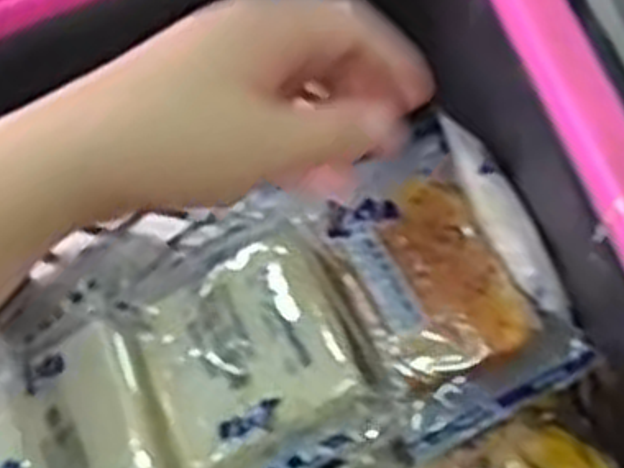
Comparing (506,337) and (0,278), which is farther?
(506,337)

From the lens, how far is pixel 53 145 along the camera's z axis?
36.1 cm

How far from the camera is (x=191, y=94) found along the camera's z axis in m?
0.369

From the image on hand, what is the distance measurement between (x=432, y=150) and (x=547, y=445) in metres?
0.171

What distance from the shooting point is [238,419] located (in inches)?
24.02

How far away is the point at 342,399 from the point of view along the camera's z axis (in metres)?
0.603

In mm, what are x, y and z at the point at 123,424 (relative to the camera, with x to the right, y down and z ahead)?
(-93, 95, 623)

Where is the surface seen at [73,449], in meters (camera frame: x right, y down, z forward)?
(-0.119, 0.108, 0.631)

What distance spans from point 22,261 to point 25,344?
304mm

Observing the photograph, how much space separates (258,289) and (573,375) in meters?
0.166

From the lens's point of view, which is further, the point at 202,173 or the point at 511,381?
the point at 511,381

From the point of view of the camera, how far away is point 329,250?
24.40 inches

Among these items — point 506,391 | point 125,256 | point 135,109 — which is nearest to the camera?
point 135,109

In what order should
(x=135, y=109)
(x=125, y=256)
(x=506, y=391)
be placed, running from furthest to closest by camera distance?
(x=125, y=256) → (x=506, y=391) → (x=135, y=109)

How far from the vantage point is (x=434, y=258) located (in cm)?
62.3

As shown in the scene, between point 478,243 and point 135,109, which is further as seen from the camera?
point 478,243

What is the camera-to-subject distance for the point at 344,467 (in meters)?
0.616

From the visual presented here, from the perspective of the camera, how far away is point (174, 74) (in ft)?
1.209

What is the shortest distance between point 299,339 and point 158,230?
0.603 feet

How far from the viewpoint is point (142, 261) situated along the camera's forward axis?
764 millimetres

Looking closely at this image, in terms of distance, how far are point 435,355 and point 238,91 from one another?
26.3 centimetres

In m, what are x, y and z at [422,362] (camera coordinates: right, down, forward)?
(0.054, 0.062, 0.600)

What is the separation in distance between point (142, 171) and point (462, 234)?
11.34 inches
